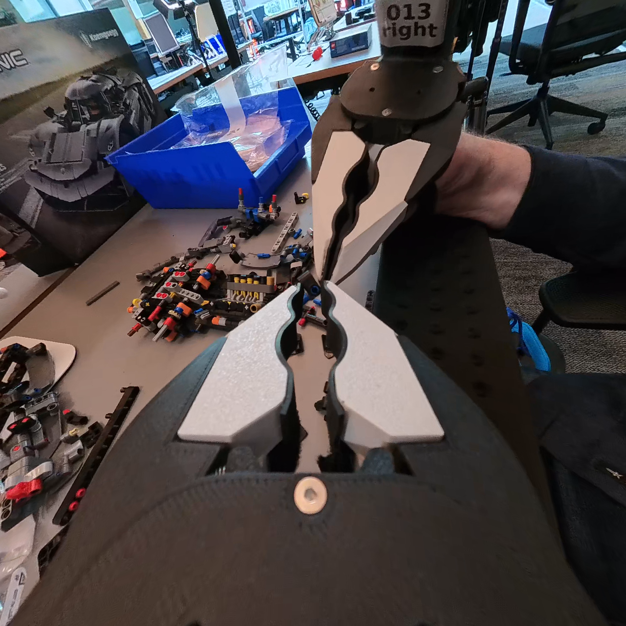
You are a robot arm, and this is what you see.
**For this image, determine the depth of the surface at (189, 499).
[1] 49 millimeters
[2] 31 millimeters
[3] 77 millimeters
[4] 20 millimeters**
[1] 49 millimeters

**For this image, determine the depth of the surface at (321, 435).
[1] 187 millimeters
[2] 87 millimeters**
[1] 187 millimeters

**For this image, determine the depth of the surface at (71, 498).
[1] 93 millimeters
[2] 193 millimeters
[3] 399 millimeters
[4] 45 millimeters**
[2] 193 millimeters

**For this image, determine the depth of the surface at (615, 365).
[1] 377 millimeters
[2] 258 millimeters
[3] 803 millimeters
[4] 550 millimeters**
[3] 803 millimeters

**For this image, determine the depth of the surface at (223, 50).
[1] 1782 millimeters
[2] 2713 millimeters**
[2] 2713 millimeters

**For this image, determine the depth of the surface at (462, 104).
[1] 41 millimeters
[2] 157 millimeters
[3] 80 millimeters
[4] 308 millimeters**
[2] 157 millimeters

